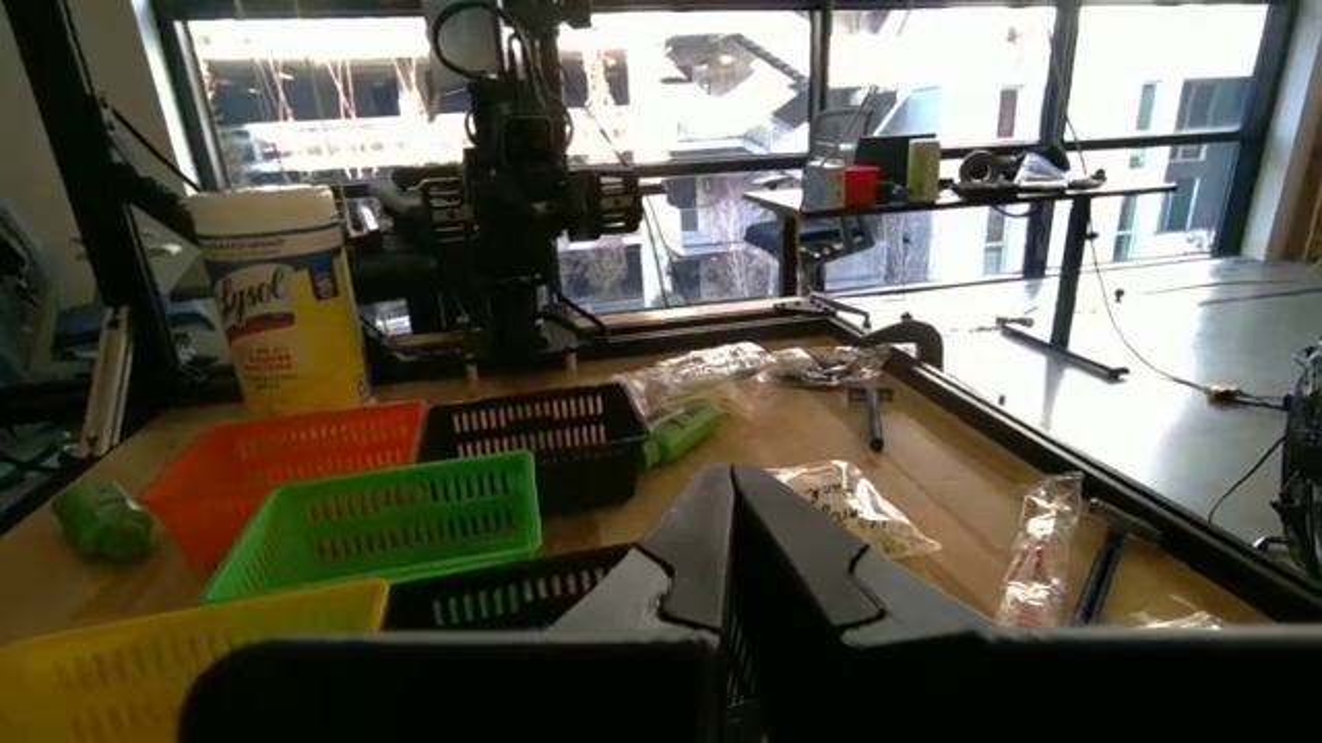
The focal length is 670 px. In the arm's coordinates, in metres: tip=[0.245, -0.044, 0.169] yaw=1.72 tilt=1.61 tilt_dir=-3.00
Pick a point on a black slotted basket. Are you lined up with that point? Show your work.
Black slotted basket: pixel (562, 426)
Where the gripper would land if lowered straight down: below the image
Error right in the image: about -0.106 m
Error up in the image: about 0.392 m
Image right, in the arm's axes = (cos(yaw), sin(yaw)) = (cos(1.72), sin(1.72)) = (-0.149, 0.989)
Image up, in the arm's axes = (-sin(yaw), cos(yaw)) = (-0.989, -0.149)
Move = error right * image right + error up * image up = -0.106 * (-0.149, 0.989) + 0.392 * (-0.989, -0.149) = (-0.372, -0.163) m
New position = tip + move = (0.245, -0.044) + (-0.372, -0.163) = (-0.127, -0.207) m
Distance to move = sqrt((-0.372)^2 + (-0.163)^2) = 0.406 m
Lined up (within 0.02 m)? 0.406 >= 0.02, so no
